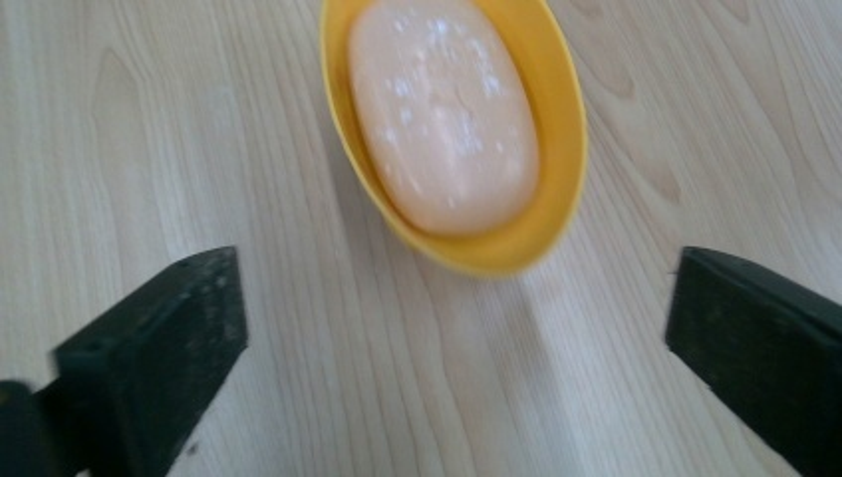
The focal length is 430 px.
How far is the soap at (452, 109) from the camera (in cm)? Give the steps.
True size ~ 5.9 cm
Edge pixels: (366, 136), (523, 88)
Apparent size = sqrt((523 - 366)**2 + (136 - 88)**2) = 164 px
Depth = focal length * true size / apparent size = 430 * 5.9 / 164 = 15.5 cm
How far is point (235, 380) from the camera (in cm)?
17.2
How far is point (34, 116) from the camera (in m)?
0.201
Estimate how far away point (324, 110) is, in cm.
19.5
